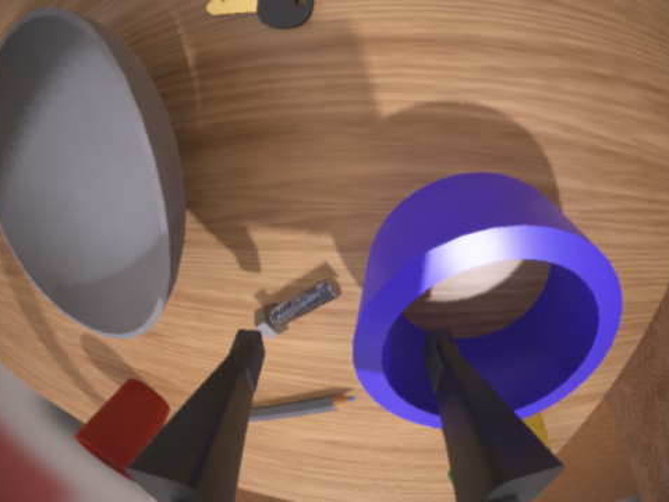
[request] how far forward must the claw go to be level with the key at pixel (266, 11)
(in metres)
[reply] Close to 0.022 metres.
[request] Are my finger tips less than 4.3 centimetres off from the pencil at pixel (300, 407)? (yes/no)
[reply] no
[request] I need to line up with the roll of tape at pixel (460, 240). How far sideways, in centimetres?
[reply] For the roll of tape at pixel (460, 240): 2.9 centimetres right.
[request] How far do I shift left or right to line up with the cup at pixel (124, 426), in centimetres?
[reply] My estimate is 18.3 centimetres left.
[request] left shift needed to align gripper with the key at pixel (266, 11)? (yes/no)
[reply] yes
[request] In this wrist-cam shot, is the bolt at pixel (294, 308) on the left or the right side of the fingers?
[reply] Left, that's it.
